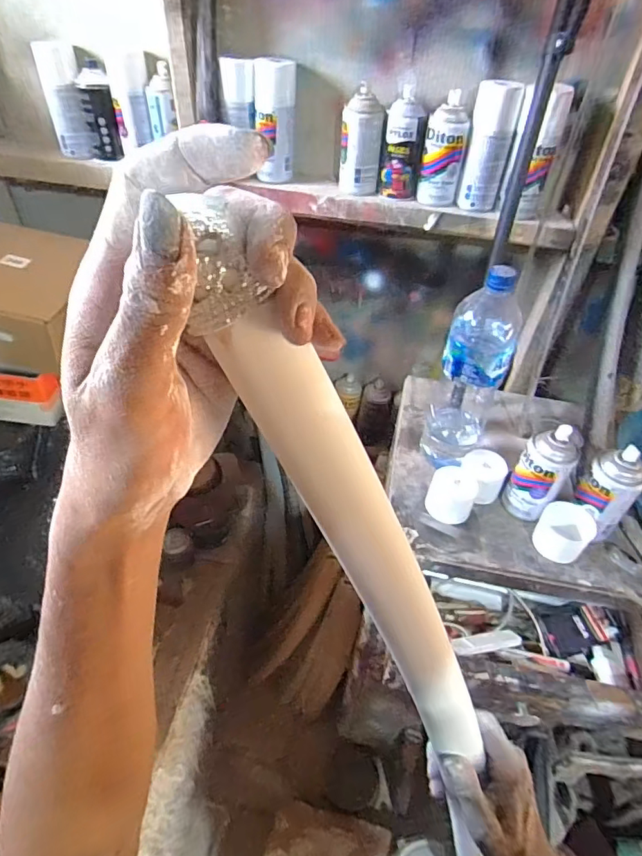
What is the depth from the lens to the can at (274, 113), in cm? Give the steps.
Opposite edges: (274, 58), (274, 184)
Physical span across the view ≈ 20.4 cm
Span in pixels = 184 - 58 = 126 px
Focal length ≈ 490 px
Distance from the camera = focal length · physical span / span in pixels = 490 · 20.4 / 126 = 79.3 cm
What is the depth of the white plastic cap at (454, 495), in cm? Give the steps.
Opposite edges: (451, 465), (451, 525)
Physical span across the view ≈ 8.6 cm
Span in pixels = 525 - 465 = 60 px
Distance from the camera = focal length · physical span / span in pixels = 490 · 8.6 / 60 = 70.2 cm
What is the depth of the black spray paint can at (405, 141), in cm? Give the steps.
Opposite edges: (411, 84), (394, 199)
Physical span across the view ≈ 18.6 cm
Span in pixels = √((411 - 394)² + (199 - 84)²) = 116 px
Distance from the camera = focal length · physical span / span in pixels = 490 · 18.6 / 116 = 78.6 cm
